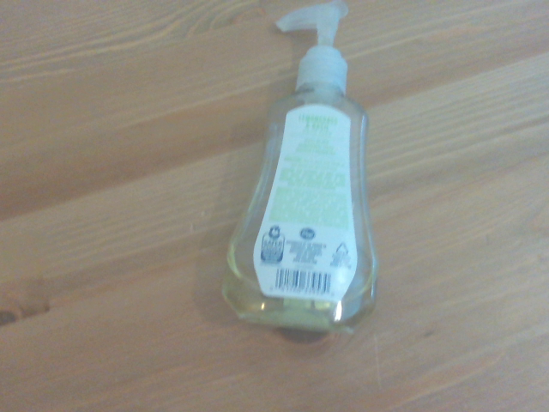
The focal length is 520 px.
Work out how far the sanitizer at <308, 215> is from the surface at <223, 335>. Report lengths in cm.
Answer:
7.6 centimetres
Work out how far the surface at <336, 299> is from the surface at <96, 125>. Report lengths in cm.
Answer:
16.8 centimetres
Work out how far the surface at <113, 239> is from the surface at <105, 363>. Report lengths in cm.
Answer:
6.3 centimetres
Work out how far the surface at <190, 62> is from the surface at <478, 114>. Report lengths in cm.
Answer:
17.0 centimetres
